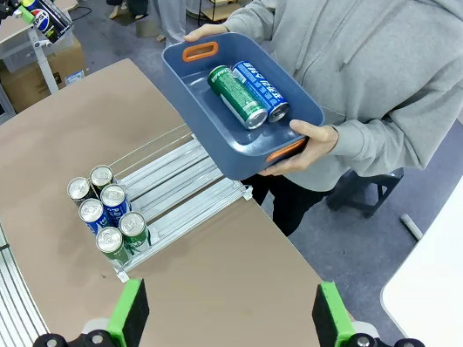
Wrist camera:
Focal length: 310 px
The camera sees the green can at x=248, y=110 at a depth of 55.1 cm.
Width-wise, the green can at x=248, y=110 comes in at 4.8 cm.
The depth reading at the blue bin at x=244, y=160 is 48.8 cm.
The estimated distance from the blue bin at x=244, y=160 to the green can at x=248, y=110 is 12.0 cm.
